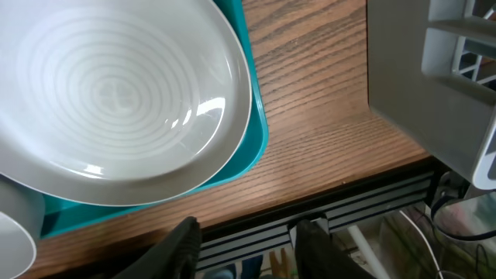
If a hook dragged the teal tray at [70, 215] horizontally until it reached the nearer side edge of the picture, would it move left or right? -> left
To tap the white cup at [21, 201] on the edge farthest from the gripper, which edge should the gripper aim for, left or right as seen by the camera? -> left
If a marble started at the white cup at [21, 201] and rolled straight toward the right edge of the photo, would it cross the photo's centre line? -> yes
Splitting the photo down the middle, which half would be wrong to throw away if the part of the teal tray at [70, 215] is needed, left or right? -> left
